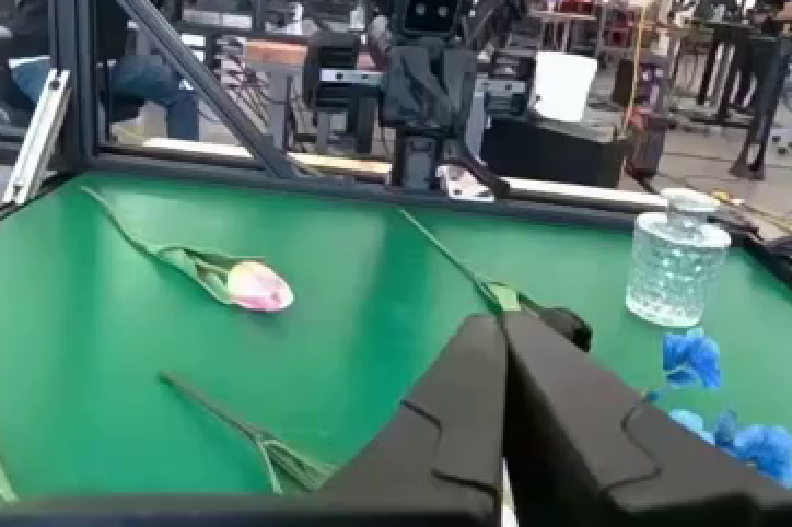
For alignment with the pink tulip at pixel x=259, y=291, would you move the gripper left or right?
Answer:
left
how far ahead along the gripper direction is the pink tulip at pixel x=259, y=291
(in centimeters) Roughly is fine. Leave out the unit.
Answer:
36
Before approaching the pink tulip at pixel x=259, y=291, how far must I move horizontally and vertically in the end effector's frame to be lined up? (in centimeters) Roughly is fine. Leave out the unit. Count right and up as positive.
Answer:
[-13, -16]
